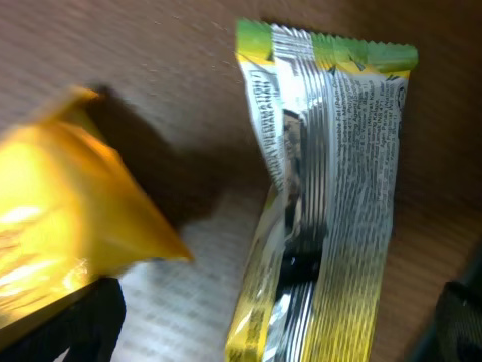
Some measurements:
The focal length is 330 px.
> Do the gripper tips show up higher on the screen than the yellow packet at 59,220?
no
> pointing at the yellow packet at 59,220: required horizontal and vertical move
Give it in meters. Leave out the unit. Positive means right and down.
[-0.055, -0.026]
